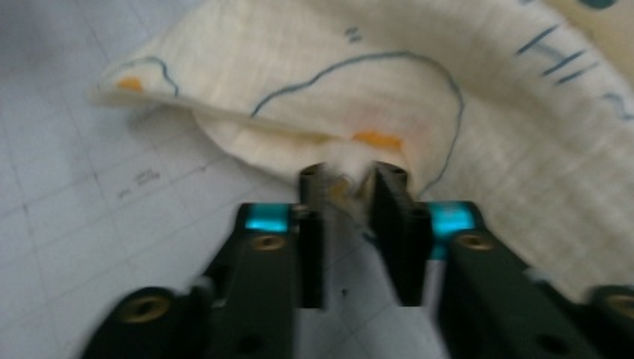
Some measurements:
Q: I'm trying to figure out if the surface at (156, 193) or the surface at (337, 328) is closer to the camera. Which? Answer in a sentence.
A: It's the surface at (337, 328).
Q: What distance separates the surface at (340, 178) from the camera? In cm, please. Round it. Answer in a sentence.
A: The depth is 9cm.
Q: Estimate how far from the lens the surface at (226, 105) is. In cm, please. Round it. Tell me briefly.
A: Somewhere near 10cm.
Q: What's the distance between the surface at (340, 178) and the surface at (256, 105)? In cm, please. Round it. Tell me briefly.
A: About 3cm, straight-line.
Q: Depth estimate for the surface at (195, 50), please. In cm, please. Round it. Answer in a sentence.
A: I'd say 10cm.
